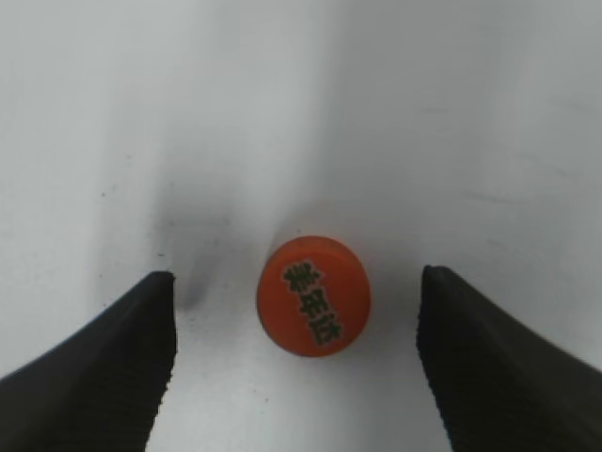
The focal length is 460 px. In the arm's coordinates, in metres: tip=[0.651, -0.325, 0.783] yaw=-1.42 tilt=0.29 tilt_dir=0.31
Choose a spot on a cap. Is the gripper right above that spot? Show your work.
Cap: pixel (315, 295)
Going straight down, the gripper lands at: (298, 306)
Error right in the image ≈ 0.005 m
Error up in the image ≈ 0.006 m
Image right, in the arm's axes = (cos(yaw), sin(yaw)) = (cos(-1.42), sin(-1.42)) = (0.150, -0.989)
Image up, in the arm's axes = (-sin(yaw), cos(yaw)) = (0.989, 0.150)
Move = error right · image right + error up · image up = 0.005 · (0.150, -0.989) + 0.006 · (0.989, 0.150) = (0.007, -0.004) m
New position = tip + move = (0.651, -0.325) + (0.007, -0.004) = (0.658, -0.329) m
Length of the move = √(0.007² + (-0.004)²) = 0.008 m
Lined up (within 0.02 m)? 0.008 < 0.02, so yes
